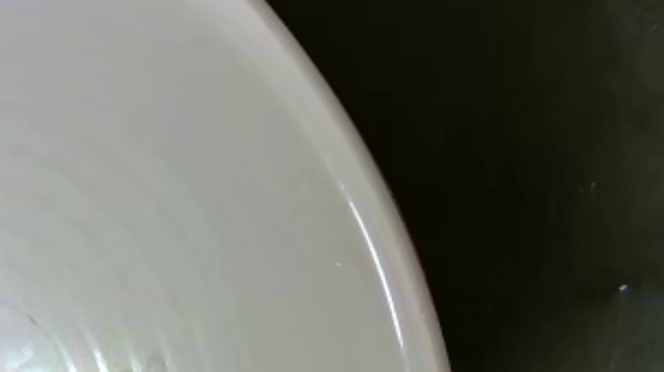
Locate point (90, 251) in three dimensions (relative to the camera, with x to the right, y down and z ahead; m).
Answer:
(-0.039, 0.011, 0.125)

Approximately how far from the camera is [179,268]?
11.9cm

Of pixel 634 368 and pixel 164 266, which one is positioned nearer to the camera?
pixel 634 368

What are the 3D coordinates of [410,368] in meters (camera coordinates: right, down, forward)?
(0.012, 0.028, 0.106)

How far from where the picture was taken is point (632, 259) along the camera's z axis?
0.092 meters

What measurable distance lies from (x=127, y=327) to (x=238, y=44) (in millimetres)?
52

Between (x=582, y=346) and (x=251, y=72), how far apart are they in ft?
0.206

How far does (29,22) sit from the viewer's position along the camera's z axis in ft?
0.396

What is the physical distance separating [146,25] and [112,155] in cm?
2.2

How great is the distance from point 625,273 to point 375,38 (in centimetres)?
4.9

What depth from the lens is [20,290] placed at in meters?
0.132

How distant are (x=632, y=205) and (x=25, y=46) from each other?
0.316 ft

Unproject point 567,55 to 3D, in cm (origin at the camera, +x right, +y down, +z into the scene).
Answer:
(3.1, -1.8, 9.2)

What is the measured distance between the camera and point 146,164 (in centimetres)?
11.7

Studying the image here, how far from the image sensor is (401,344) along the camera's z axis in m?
0.106

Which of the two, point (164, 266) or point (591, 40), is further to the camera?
point (164, 266)

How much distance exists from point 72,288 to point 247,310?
1.28 inches

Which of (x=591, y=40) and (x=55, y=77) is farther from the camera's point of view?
(x=55, y=77)

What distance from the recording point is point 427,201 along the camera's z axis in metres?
0.103

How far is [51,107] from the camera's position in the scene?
122mm

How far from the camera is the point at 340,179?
0.347ft
